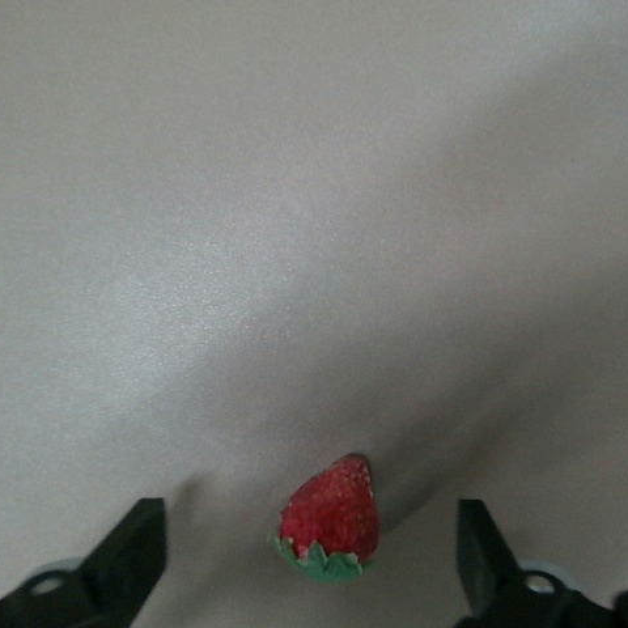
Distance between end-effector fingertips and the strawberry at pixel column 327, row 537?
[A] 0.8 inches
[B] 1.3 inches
A

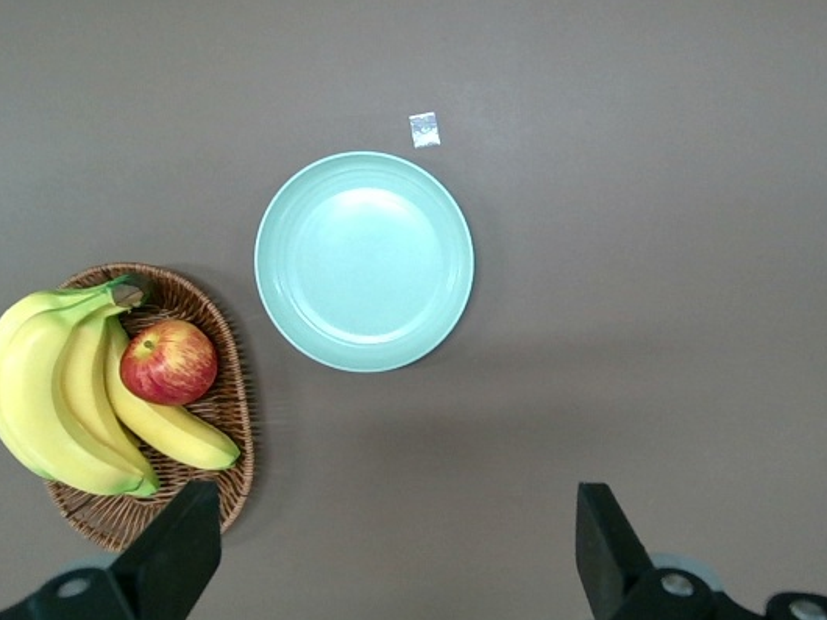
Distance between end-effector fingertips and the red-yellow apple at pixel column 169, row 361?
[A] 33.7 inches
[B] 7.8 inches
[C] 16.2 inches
C

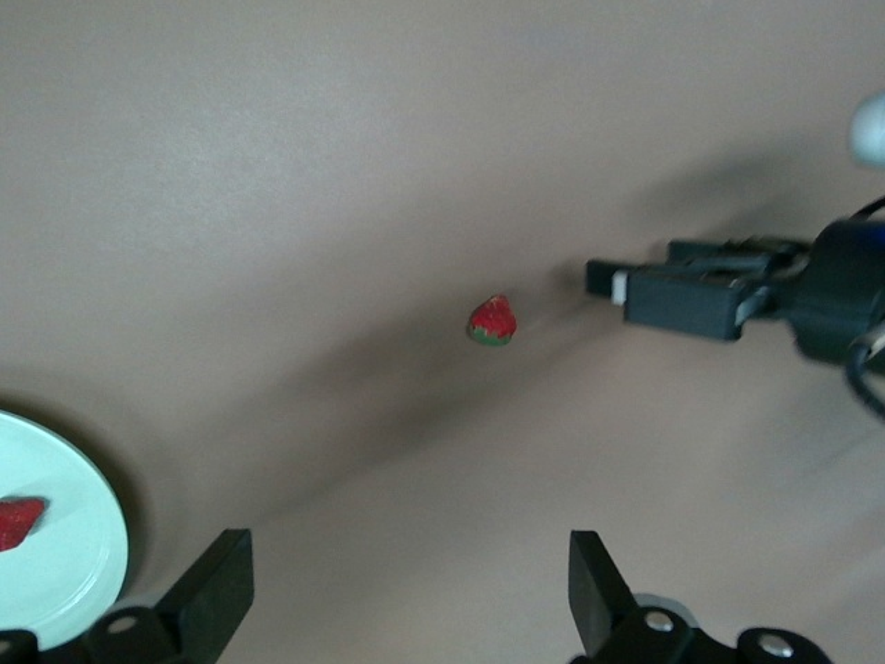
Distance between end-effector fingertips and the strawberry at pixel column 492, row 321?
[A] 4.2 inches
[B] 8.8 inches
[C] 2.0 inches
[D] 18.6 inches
B

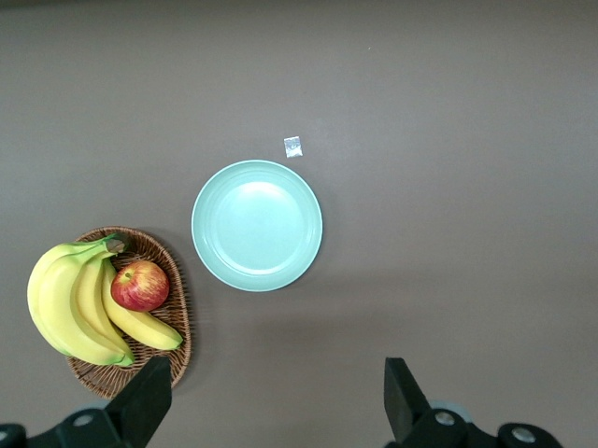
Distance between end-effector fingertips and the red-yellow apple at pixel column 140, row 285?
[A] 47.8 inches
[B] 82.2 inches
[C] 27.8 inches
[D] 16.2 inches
D

